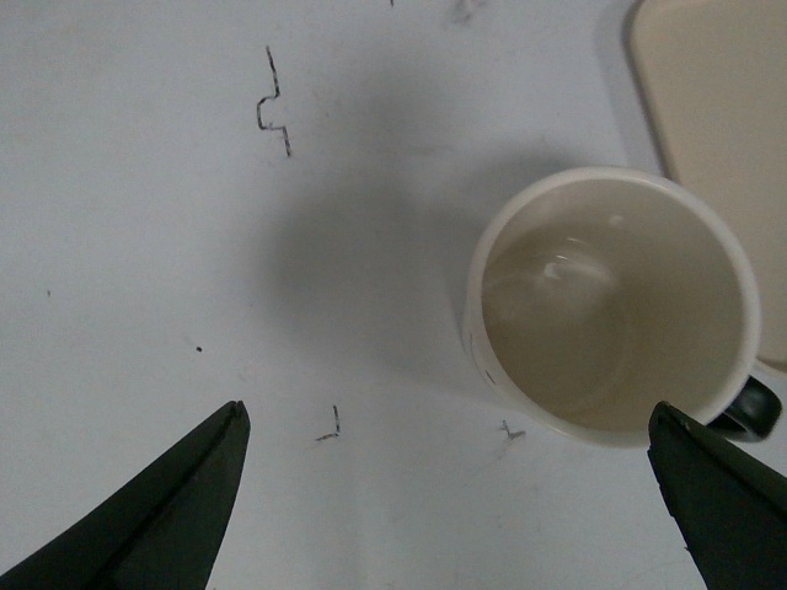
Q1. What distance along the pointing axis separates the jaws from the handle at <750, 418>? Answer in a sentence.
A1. The gripper's remaining advance to be level with the handle at <750, 418> is 53 millimeters.

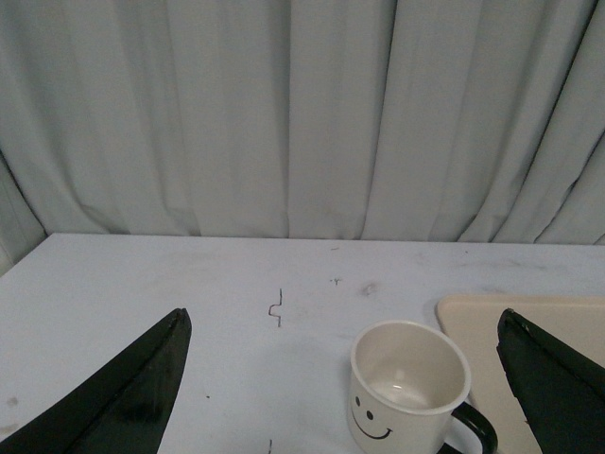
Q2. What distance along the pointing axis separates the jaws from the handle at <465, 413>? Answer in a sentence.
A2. The gripper's remaining advance to be level with the handle at <465, 413> is 95 millimeters.

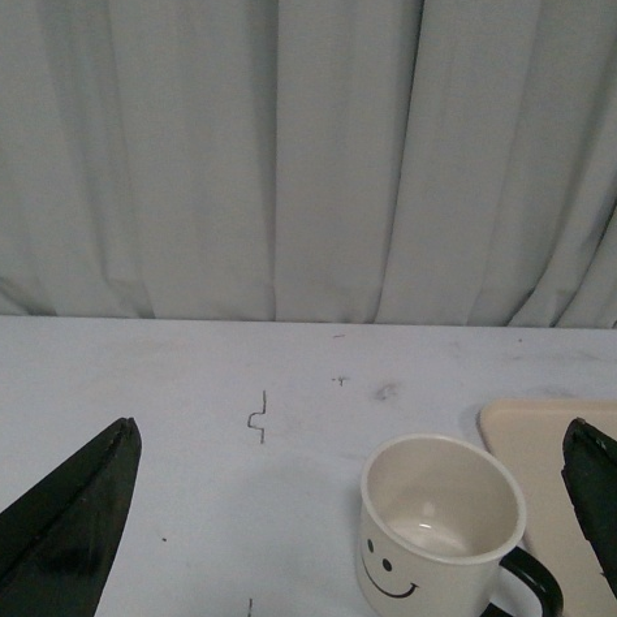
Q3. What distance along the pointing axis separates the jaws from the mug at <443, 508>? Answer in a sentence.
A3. The gripper's remaining advance to be level with the mug at <443, 508> is 174 millimeters.

